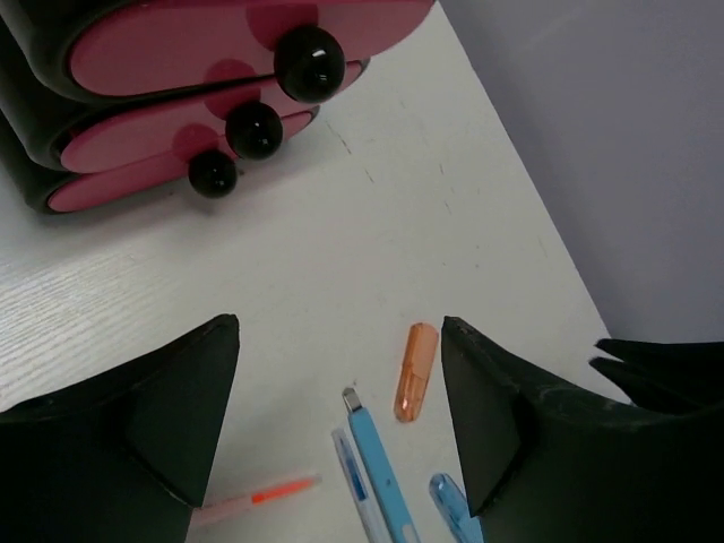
Operator: Where along the depth axis is the point at (128, 268), counting from the camera (centimeters)?
Robot: 26.9
Operator: When you look at this picture and think about how far things are from the camera, which would you say is nearer, the point at (559, 350) or the point at (663, 387)?
Robot: point at (663, 387)
Operator: Check the photo: how much farther is the point at (422, 141) than the point at (302, 505) (centimeters)?
Robot: 17.2
